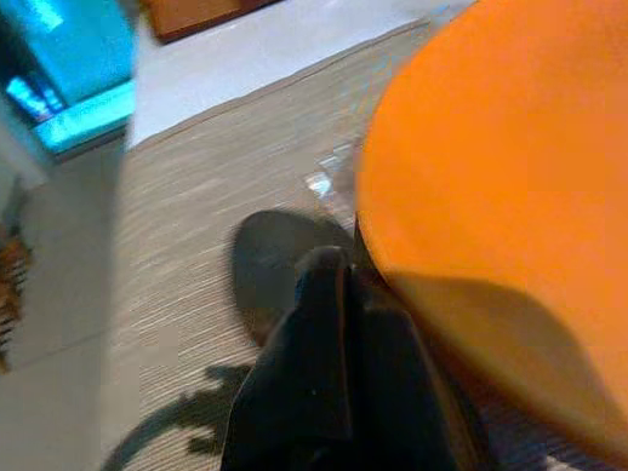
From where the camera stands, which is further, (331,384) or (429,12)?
(429,12)

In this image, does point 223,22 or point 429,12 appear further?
point 223,22

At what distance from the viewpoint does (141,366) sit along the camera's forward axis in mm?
142

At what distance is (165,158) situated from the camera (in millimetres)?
228

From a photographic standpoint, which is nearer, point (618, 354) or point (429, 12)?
point (618, 354)

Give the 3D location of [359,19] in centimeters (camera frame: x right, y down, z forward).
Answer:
(2.6, -12.4, 28.0)

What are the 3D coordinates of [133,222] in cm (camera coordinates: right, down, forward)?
(-7.4, -0.6, 19.7)

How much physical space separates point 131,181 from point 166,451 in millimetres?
138

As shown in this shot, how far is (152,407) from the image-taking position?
0.428 feet

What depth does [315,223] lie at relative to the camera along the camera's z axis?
0.158 metres

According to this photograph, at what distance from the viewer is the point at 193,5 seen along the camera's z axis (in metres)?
0.343

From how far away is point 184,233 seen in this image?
181 millimetres

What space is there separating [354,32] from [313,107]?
79mm

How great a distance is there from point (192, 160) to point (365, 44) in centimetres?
10.7

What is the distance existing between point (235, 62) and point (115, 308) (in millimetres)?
183

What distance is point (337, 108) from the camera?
0.692 feet

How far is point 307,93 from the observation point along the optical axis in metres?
0.229

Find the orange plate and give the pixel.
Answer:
[512, 177]
